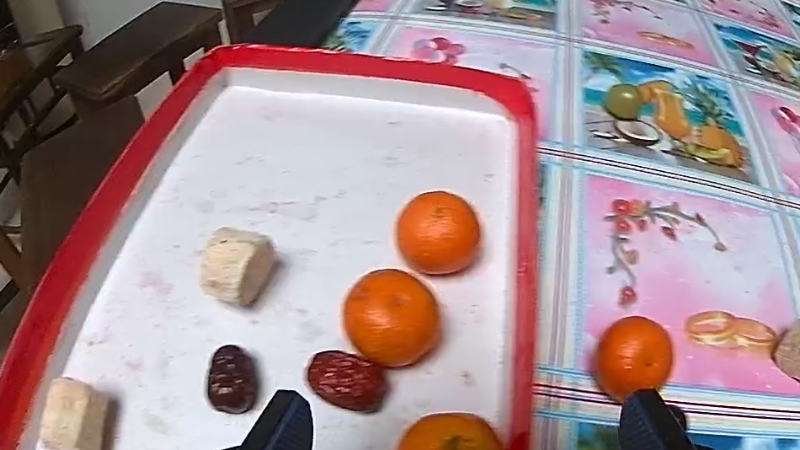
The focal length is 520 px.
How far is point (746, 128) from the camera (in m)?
0.34
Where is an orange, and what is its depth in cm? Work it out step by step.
Pixel: (390, 313)
Opposite edges: (355, 282), (426, 353)
Apparent size = sqrt((426 - 355)^2 + (353 - 282)^2) = 100 px
Actual size ≈ 3.7 cm
Depth = focal length * actual size / apparent size = 520 * 3.7 / 100 = 19.2 cm
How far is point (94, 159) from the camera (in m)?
0.68
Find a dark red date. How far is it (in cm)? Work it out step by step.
Pixel: (353, 383)
Opposite edges: (307, 367), (386, 393)
Apparent size = sqrt((386 - 307)^2 + (393 - 367)^2) = 83 px
Actual size ≈ 3.0 cm
Depth = focal length * actual size / apparent size = 520 * 3.0 / 83 = 18.8 cm
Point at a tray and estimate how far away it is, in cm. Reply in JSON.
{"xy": [301, 147], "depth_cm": 27.6}
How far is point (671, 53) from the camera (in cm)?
39.9
